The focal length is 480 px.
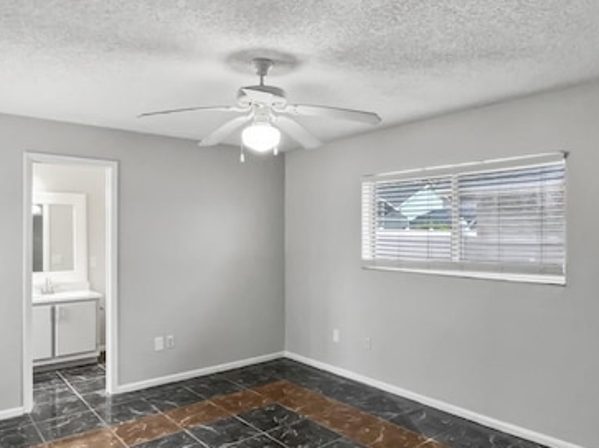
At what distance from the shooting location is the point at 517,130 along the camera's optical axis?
3493 mm

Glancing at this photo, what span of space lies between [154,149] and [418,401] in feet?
11.0

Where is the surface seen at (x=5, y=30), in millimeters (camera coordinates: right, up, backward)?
(-1391, 899, -2430)

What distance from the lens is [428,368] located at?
397cm

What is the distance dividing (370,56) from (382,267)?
2191 mm

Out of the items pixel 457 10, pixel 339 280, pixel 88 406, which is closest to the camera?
pixel 457 10

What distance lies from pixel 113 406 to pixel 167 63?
2.84 metres

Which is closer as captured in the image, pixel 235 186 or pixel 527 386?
pixel 527 386

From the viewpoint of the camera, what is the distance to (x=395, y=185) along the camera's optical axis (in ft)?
14.6

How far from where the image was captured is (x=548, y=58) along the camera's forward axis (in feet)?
8.97

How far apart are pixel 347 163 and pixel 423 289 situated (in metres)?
1.51

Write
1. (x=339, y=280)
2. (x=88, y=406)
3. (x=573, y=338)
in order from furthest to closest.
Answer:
(x=339, y=280), (x=88, y=406), (x=573, y=338)

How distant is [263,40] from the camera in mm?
2522

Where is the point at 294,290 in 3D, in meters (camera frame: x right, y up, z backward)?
(-0.05, -0.79, -5.48)

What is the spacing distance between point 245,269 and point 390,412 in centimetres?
226

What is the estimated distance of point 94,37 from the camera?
250 cm

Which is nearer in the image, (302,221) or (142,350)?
(142,350)

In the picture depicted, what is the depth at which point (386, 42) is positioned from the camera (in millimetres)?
2544

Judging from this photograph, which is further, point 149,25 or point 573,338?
point 573,338

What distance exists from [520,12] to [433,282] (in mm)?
2282

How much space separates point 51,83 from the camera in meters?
3.16

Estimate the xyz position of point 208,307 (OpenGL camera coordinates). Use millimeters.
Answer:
(-945, -888, -4934)

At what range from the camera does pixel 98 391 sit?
14.3 ft
